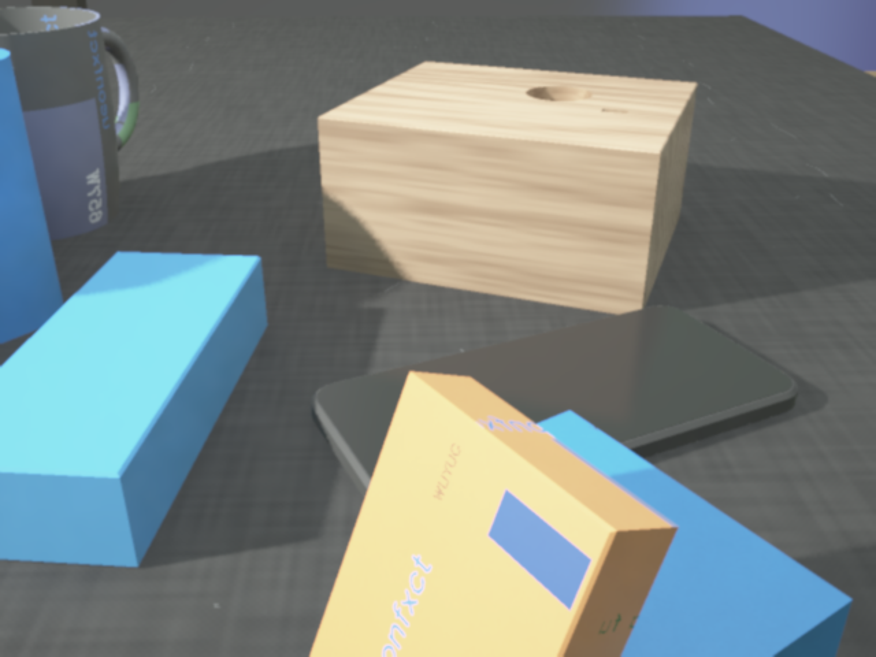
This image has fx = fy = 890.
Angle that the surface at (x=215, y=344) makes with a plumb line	1°
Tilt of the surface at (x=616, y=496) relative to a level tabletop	23°
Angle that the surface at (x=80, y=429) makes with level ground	0°
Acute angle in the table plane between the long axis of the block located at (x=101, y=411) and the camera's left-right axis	86°
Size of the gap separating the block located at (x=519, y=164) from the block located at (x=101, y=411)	5.7 cm
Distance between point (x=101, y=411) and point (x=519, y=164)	17.5 cm
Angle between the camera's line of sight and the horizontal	28°
